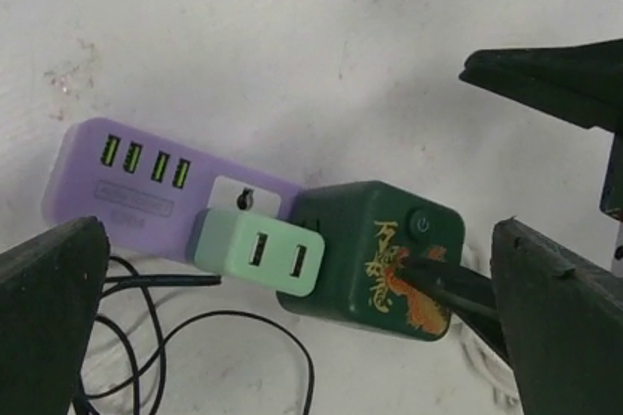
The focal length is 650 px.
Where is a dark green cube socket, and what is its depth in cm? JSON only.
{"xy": [381, 223], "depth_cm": 25.4}
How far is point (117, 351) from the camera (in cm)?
29.2
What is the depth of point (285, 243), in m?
0.251
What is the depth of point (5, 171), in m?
0.273
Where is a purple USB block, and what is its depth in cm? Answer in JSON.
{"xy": [138, 182], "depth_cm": 26.9}
